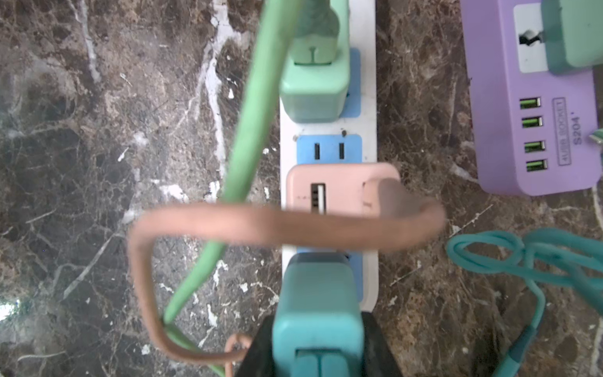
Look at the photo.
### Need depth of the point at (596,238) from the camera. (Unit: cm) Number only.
16.1

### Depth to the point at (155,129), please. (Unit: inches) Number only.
6.4

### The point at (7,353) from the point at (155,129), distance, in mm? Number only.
152

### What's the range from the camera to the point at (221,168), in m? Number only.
0.163

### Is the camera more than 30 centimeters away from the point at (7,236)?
no

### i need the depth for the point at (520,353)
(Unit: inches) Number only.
6.1

